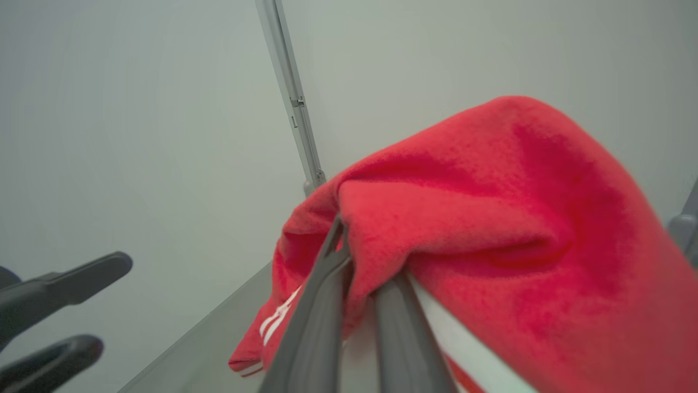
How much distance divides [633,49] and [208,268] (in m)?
0.982

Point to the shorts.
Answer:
(491,218)

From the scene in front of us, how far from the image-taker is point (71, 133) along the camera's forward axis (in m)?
0.436

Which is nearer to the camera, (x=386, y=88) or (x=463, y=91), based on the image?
(x=463, y=91)

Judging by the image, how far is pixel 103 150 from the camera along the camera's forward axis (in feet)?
1.562

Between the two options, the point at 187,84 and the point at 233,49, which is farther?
the point at 233,49

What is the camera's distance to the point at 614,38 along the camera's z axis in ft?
1.433

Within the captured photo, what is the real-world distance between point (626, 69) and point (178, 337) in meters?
1.088

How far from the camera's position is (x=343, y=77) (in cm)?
76.7

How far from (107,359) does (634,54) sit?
45.01 inches

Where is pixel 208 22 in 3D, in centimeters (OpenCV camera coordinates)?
(-31.7, -39.3, 58.8)

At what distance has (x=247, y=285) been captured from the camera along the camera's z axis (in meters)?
0.780

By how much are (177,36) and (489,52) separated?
657 millimetres

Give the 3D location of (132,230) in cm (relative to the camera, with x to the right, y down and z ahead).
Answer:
(-43.9, 6.8, 53.0)

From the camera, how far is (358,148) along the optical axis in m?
0.863

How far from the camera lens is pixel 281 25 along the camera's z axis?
30.20 inches

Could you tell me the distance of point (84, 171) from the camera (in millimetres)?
458

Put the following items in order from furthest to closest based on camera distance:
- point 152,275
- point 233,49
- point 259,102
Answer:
1. point 259,102
2. point 233,49
3. point 152,275
